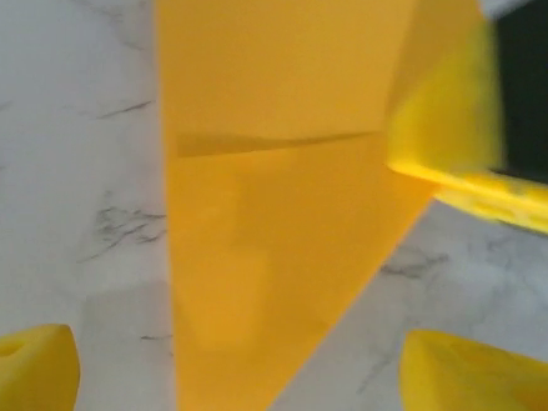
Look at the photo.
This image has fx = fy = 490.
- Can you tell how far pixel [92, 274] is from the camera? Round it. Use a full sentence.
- From the lens, pixel [92, 274] is about 0.14m away.
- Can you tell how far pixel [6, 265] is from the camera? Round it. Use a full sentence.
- From the lens, pixel [6, 265] is about 0.13m away.
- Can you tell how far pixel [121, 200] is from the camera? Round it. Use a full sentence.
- From the lens, pixel [121, 200] is about 0.15m away.
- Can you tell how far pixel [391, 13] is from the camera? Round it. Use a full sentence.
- From the lens, pixel [391, 13] is about 0.19m away.
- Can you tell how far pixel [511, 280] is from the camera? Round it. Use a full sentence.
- From the lens, pixel [511, 280] is about 0.19m away.
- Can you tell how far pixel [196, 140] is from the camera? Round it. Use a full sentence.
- From the lens, pixel [196, 140] is about 0.16m away.
